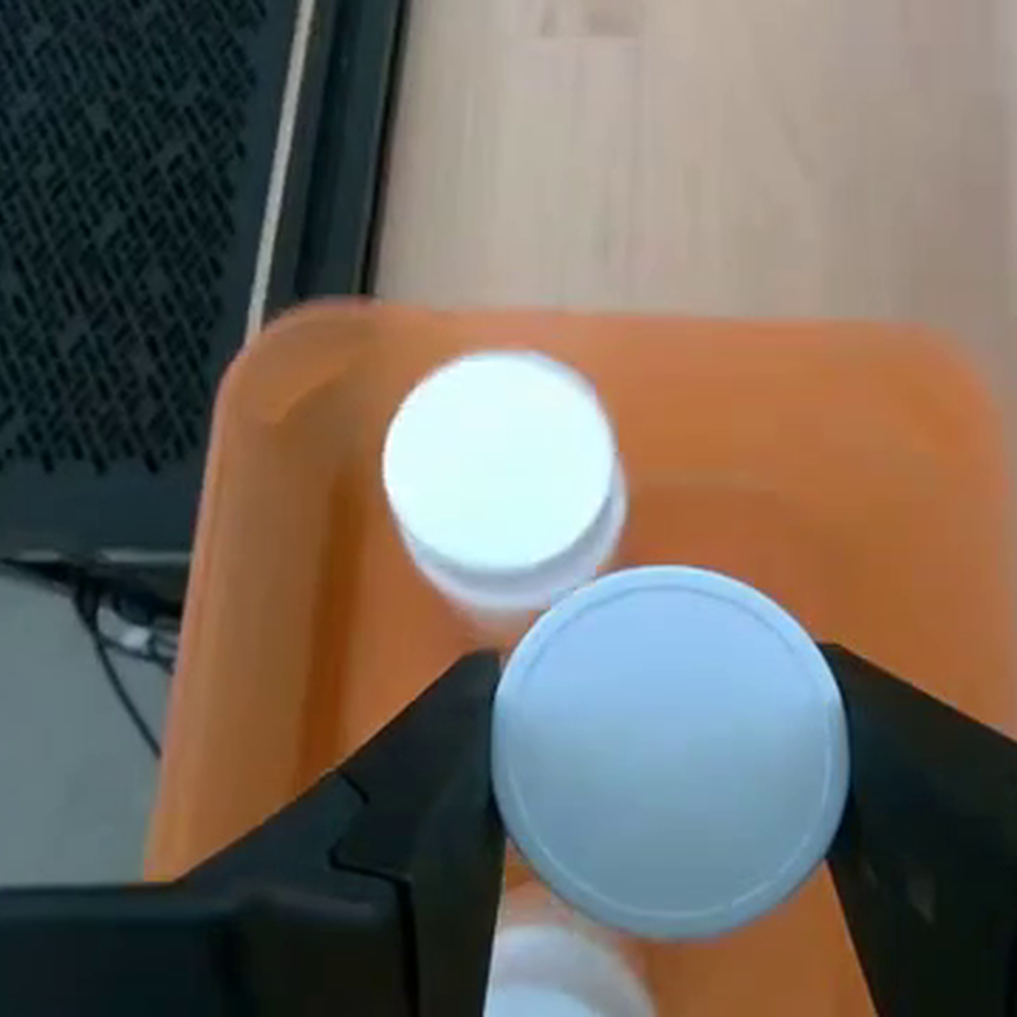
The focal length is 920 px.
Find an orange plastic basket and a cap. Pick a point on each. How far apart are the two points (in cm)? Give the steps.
Orange plastic basket: pixel (812, 427), depth ≈ 18.3 cm
Cap: pixel (668, 696), depth ≈ 9.1 cm
Gap across the image ≈ 5.3 cm
Depth gap = 18.3 - 9.1 = 9.2 cm
Distance = sqrt(gap across the image^2 + depth gap^2) = sqrt(5.3^2 + 9.2^2) = 10.6 cm
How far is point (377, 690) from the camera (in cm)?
19.8
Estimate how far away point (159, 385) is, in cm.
52.2
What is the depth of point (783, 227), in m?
0.23
